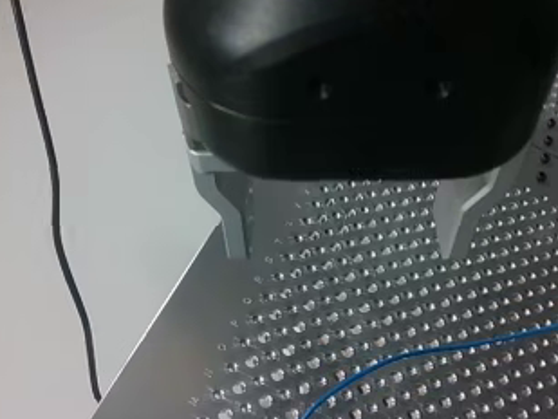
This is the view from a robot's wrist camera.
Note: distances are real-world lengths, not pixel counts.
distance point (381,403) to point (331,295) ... 8.7 cm
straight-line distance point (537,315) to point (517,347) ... 4.1 cm
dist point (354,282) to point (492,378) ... 12.8 cm
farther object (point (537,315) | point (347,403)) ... point (537,315)
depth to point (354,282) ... 43.2 cm
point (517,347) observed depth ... 43.5 cm
